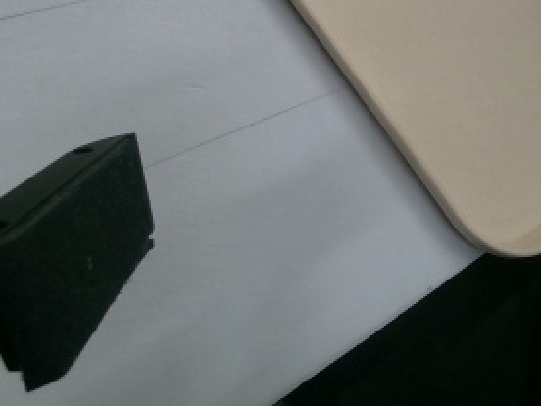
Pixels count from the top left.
Seen from the camera, of the point at (308,354) and the point at (457,289) the further one is the point at (457,289).
Seen from the camera, the tray at pixel (498,75) lies at a depth of 9.2 inches.
Of the point at (459,161) and the point at (257,354), the one in front from the camera's view is the point at (257,354).
